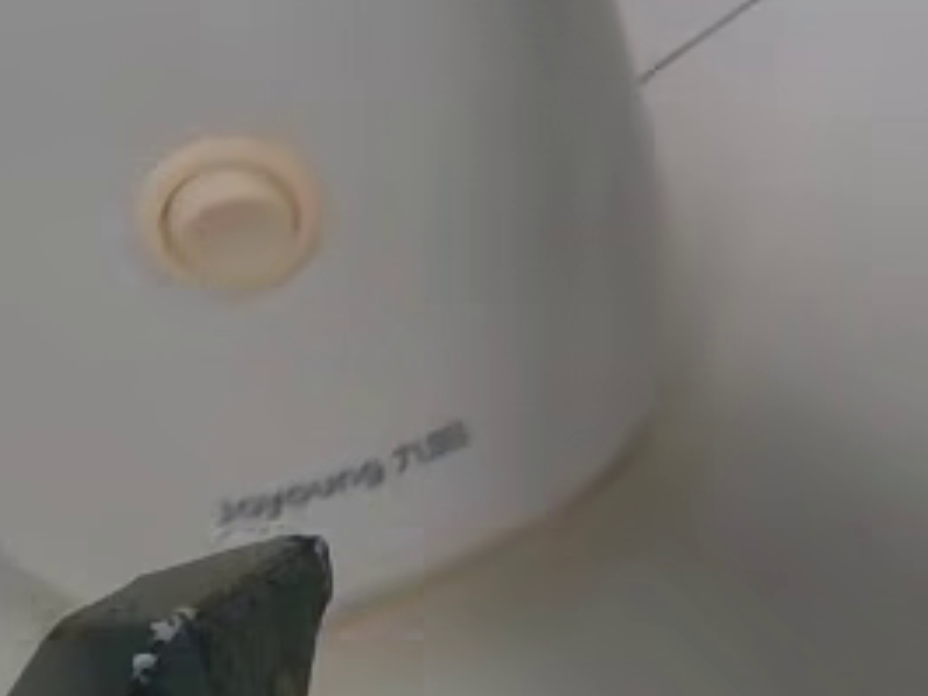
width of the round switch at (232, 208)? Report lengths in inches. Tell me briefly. The real-world width of the round switch at (232, 208) is close to 0.8 in.
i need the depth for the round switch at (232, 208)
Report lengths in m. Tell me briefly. From where the picture was taken, the round switch at (232, 208) is about 0.175 m away.
